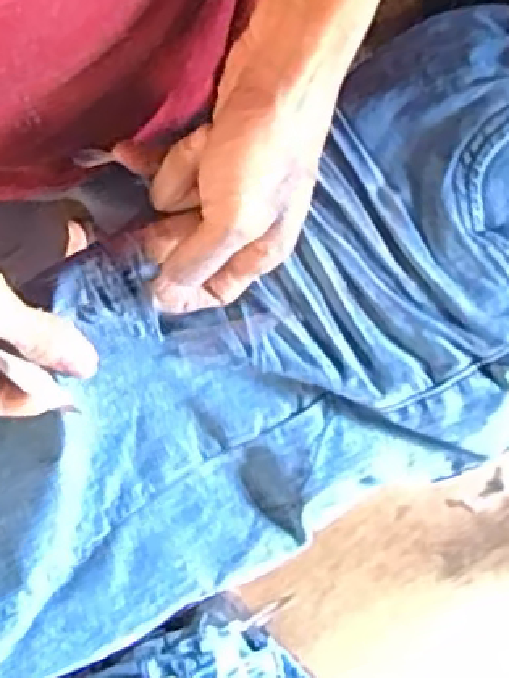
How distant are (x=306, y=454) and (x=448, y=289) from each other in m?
0.11

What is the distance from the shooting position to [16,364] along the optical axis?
1.411ft

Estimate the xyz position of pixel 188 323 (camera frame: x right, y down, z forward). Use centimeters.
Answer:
(-3.3, -0.8, 47.3)

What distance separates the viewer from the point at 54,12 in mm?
365

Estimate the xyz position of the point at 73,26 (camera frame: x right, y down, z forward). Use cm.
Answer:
(-7.5, -12.9, 37.9)

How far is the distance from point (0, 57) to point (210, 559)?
0.26 m

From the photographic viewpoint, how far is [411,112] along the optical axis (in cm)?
49.1

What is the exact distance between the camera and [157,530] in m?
0.48

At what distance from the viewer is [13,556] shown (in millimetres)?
456

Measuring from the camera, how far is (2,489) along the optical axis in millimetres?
459

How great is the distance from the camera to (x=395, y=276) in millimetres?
475

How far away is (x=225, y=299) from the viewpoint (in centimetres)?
46.6

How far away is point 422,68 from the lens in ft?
1.63

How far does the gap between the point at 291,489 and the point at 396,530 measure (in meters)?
0.96

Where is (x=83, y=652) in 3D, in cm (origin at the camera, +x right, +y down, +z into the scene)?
(-8.5, 15.4, 48.1)
